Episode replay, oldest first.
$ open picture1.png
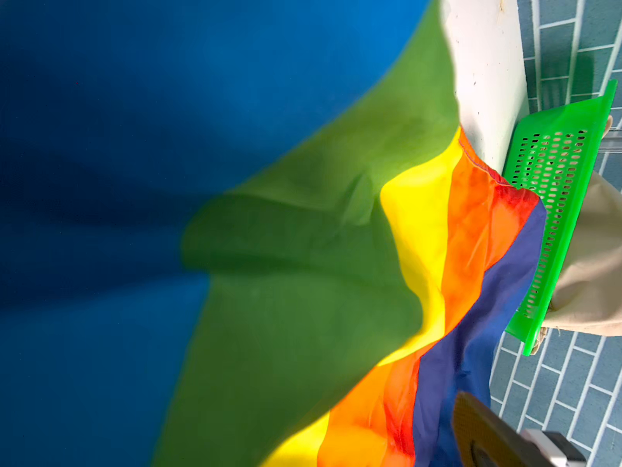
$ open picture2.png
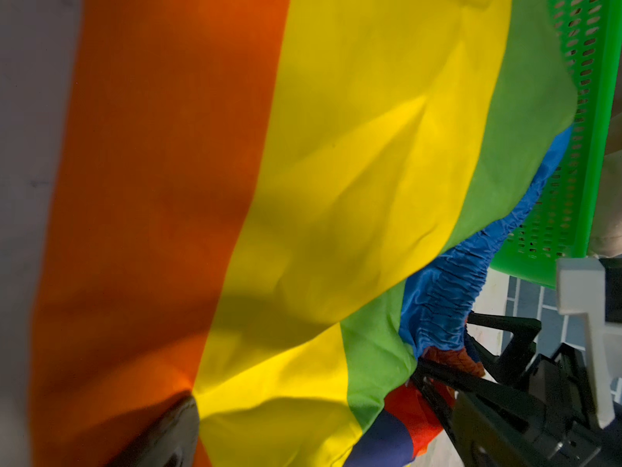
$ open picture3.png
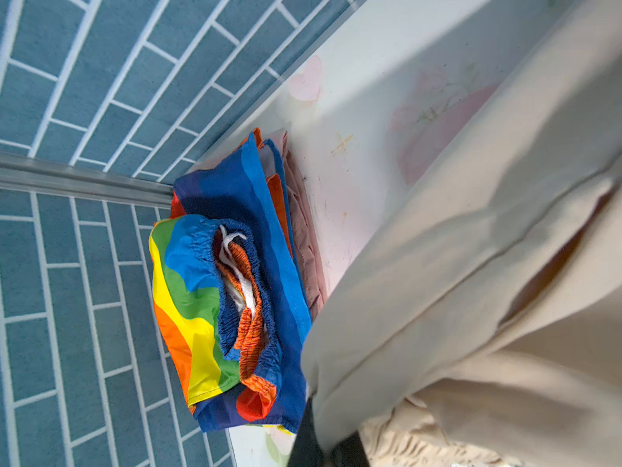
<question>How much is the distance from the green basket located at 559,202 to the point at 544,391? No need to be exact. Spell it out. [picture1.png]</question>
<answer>five hundred twenty-five millimetres</answer>
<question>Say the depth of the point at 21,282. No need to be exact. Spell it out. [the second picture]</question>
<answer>sixty-nine millimetres</answer>
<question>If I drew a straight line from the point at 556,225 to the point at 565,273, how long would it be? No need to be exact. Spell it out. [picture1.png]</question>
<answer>seventy-two millimetres</answer>
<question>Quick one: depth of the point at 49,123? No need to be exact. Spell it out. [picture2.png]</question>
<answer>seventy millimetres</answer>
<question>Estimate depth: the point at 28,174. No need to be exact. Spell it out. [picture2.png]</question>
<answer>sixty-nine millimetres</answer>
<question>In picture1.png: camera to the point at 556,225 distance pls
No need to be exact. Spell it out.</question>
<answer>three hundred forty millimetres</answer>
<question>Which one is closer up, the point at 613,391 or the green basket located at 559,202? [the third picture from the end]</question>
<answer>the green basket located at 559,202</answer>
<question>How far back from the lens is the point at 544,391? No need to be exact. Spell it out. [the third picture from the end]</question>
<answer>five hundred eighty-five millimetres</answer>
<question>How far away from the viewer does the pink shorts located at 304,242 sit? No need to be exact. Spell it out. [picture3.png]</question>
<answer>three hundred twenty-eight millimetres</answer>
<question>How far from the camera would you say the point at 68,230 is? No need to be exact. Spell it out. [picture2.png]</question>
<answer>seventy-two millimetres</answer>
